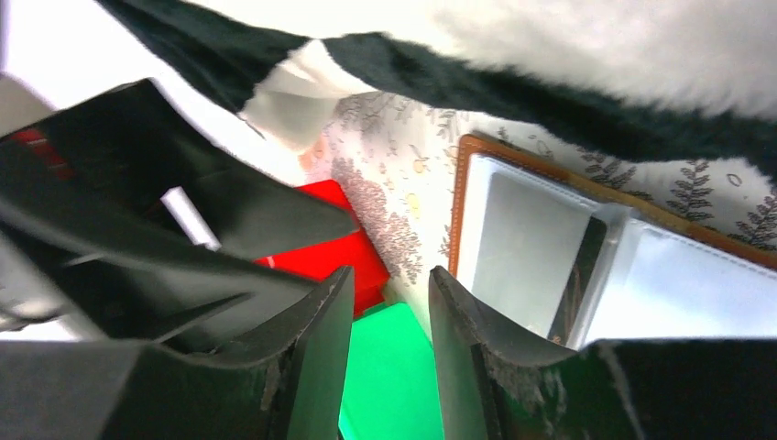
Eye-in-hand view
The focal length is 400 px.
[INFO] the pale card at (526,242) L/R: Right
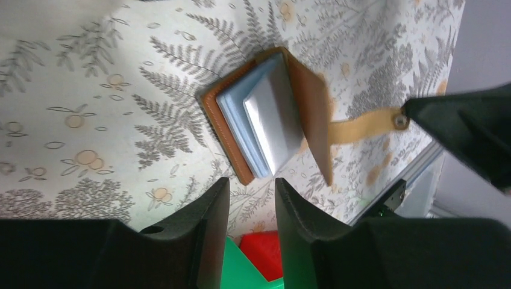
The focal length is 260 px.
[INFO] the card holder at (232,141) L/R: Left
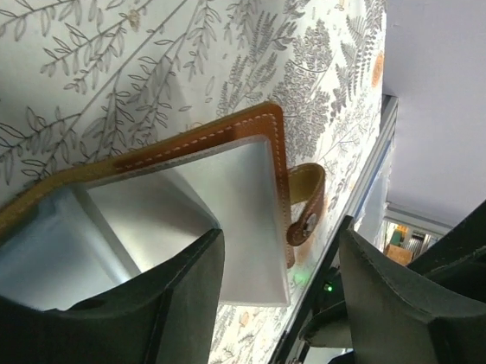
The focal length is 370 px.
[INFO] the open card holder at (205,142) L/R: Left
